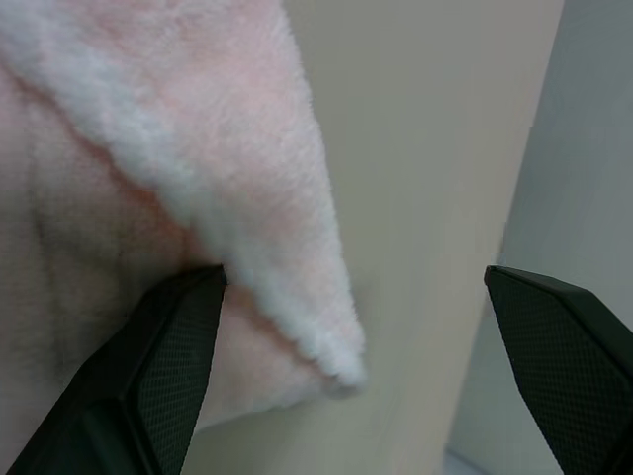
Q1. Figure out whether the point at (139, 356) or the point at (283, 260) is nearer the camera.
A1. Closer: the point at (139, 356)

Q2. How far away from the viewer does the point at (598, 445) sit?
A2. Somewhere near 0.063 m.

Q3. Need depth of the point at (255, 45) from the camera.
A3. I'd estimate 0.083 m.

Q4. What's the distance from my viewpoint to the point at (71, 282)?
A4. It's 0.075 m away.

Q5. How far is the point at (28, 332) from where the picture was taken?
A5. About 0.071 m from the camera.

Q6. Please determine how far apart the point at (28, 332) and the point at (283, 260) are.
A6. Straight line: 0.054 m.

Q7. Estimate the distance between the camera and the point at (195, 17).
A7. Roughly 0.072 m.

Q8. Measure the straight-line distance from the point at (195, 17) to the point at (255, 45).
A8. My estimate is 0.015 m.

